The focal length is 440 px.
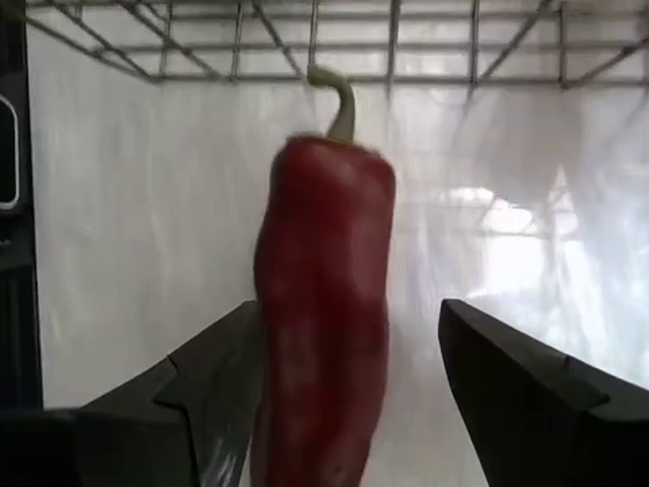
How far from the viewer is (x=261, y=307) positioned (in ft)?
0.347

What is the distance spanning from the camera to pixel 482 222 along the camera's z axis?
0.147 metres

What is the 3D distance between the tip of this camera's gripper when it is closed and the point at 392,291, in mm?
40

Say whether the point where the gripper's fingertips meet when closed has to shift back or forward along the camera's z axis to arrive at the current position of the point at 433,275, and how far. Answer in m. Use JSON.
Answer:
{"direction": "forward", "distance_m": 0.036}

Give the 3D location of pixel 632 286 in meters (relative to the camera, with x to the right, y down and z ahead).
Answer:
(0.095, 0.013, 0.138)

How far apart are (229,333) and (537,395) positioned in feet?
0.177

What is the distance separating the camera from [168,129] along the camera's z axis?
0.548 ft

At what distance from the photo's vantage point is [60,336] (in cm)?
15.9

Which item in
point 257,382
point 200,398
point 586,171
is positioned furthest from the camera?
point 586,171

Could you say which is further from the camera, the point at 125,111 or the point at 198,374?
the point at 125,111

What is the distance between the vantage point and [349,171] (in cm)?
11.0

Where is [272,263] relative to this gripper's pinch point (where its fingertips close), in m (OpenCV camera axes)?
(-0.020, -0.014, 0.004)

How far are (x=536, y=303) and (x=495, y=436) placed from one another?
0.071 metres

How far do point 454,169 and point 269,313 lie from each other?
0.269 feet

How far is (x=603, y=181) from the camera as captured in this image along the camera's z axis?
14.4 centimetres

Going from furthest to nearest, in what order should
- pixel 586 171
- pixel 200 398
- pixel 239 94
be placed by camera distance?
pixel 239 94
pixel 586 171
pixel 200 398

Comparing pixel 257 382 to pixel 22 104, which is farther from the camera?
pixel 22 104

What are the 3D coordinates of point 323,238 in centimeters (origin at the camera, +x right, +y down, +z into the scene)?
(0.0, -0.1, 11.1)

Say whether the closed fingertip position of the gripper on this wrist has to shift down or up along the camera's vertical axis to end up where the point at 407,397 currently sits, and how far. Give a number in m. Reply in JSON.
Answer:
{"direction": "down", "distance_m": 0.030}

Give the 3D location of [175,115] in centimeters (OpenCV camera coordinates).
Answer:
(-5.8, -4.9, 16.8)

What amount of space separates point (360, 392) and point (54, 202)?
0.140 metres

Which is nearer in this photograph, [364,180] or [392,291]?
[364,180]

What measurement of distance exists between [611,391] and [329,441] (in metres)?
0.067

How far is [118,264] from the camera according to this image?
0.160 m

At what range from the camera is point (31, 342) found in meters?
0.161

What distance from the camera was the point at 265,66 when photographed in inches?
6.53

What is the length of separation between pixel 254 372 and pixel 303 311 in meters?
0.023
